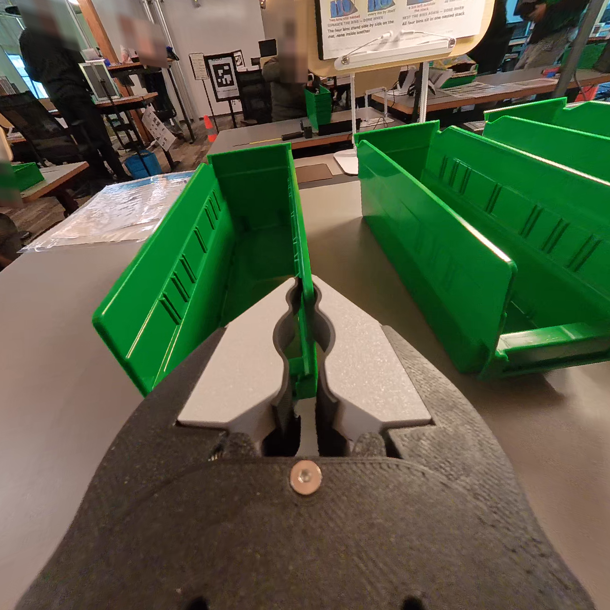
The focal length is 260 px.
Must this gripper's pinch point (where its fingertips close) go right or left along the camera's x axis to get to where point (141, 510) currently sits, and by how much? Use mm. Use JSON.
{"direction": "left", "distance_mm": 30}

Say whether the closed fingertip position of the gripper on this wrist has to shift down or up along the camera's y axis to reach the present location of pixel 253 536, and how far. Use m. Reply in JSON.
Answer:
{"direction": "down", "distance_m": 0.055}

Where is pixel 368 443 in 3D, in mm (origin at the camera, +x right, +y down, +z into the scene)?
(15, 32, 59)

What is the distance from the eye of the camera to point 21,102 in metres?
2.417

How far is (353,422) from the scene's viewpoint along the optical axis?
67 millimetres

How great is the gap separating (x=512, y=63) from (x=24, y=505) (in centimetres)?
535.6

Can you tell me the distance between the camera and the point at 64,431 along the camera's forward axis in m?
0.191

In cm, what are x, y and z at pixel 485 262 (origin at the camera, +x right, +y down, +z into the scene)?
(9.1, -2.1, 12.9)

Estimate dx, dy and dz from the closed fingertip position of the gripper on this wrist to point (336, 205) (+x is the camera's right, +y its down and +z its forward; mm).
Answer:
(51, -144, 257)

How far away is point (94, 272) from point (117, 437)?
38.0 centimetres

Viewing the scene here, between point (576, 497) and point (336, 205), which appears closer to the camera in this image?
point (576, 497)

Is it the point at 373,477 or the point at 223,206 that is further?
the point at 223,206

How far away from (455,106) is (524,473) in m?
1.942

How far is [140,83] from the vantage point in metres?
4.343

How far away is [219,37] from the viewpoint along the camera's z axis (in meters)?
4.893

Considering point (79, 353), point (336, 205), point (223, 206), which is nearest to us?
point (79, 353)

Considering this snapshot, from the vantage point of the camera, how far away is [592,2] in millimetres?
492

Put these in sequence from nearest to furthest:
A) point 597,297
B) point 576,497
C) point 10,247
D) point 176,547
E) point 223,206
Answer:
point 176,547 → point 576,497 → point 597,297 → point 223,206 → point 10,247

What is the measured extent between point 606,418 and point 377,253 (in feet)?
0.725

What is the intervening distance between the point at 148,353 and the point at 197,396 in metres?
0.100

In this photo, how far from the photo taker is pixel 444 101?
58.15 inches

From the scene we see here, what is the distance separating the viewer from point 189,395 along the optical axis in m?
0.071

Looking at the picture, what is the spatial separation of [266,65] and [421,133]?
7.190 feet

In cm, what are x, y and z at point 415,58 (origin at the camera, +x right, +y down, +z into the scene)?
(20.1, -44.9, 46.6)

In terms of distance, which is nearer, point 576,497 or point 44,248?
point 576,497

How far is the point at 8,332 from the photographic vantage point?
0.279 metres

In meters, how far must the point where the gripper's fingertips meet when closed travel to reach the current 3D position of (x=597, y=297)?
0.187
